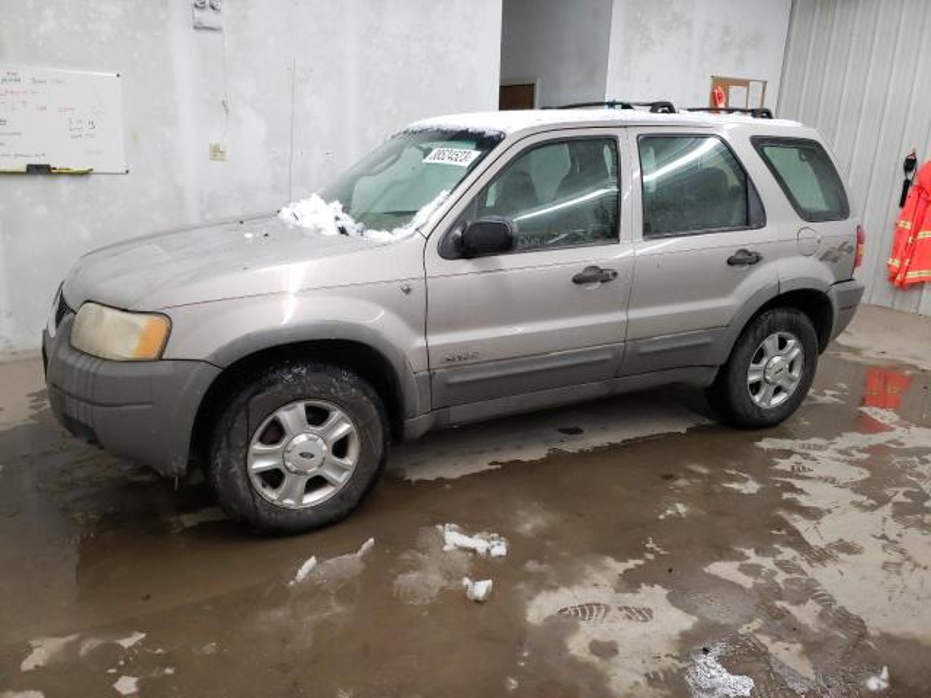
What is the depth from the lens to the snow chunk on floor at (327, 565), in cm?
298.4
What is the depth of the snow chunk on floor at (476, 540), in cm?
321.3
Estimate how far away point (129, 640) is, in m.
2.561
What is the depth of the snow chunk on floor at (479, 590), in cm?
284.4
